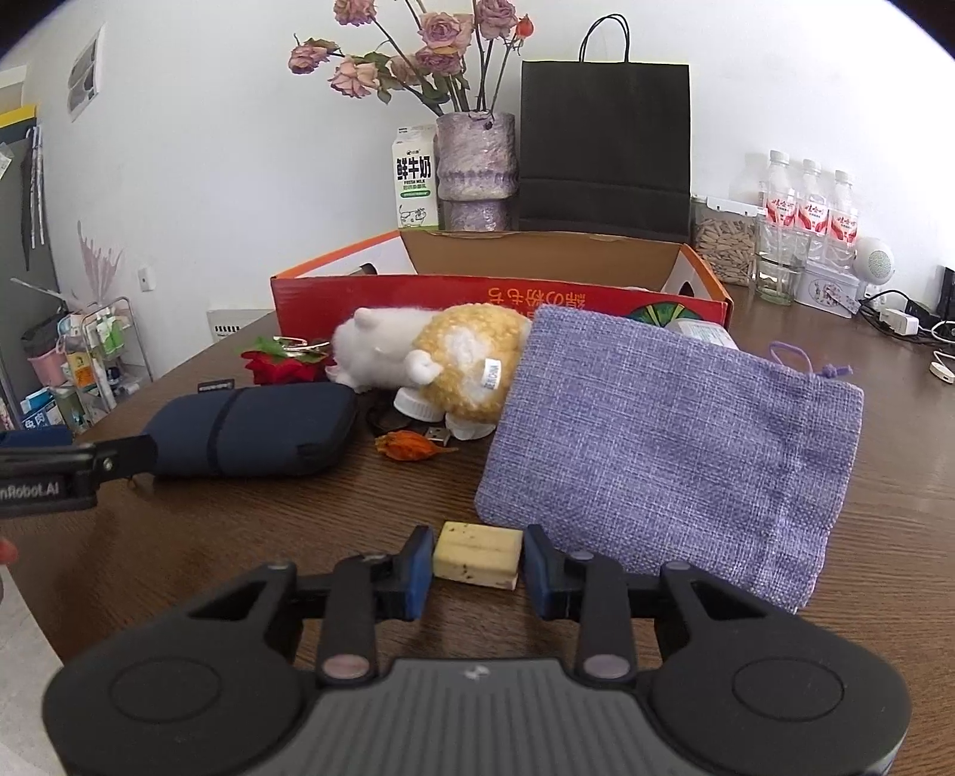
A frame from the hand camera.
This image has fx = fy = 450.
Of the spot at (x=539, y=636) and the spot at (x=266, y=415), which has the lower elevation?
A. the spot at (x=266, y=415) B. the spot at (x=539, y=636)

B

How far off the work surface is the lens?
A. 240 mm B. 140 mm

B

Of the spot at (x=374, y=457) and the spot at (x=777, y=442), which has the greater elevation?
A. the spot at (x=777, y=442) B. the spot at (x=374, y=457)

A

